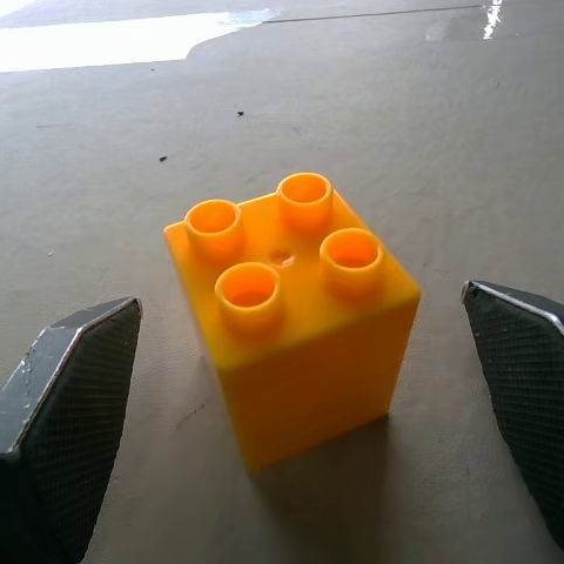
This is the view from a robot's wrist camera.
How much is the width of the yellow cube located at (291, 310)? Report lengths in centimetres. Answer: 3.5 centimetres.
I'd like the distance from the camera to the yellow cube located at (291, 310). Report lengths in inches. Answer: 2.9 inches.
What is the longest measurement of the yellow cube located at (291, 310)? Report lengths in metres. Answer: 0.050 metres.
